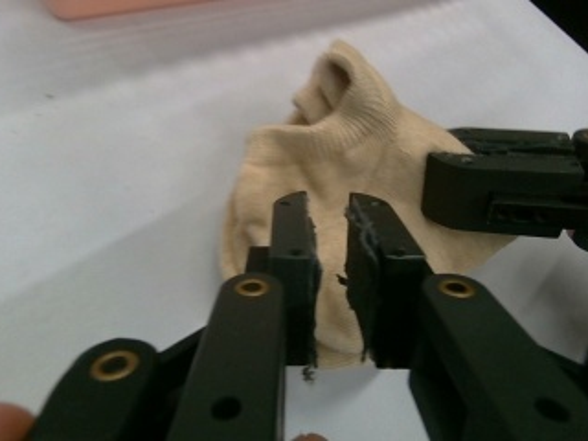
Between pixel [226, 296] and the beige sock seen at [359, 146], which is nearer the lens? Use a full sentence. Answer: Between the beige sock seen at [359, 146] and pixel [226, 296], the lens is nearest to pixel [226, 296].
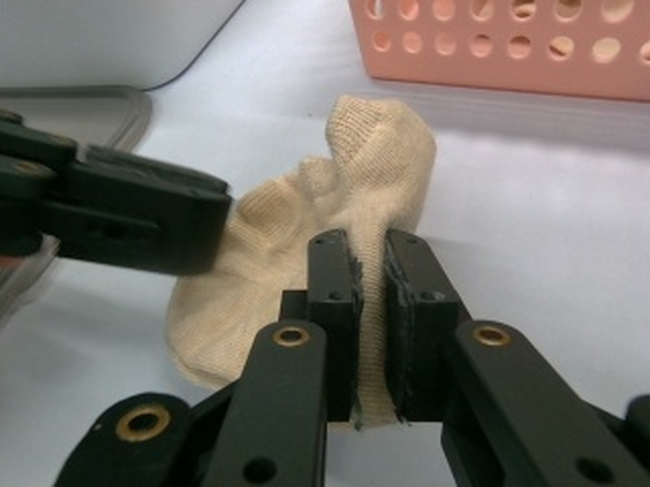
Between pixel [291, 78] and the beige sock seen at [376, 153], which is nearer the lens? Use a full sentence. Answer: Between the beige sock seen at [376, 153] and pixel [291, 78], the lens is nearest to the beige sock seen at [376, 153].
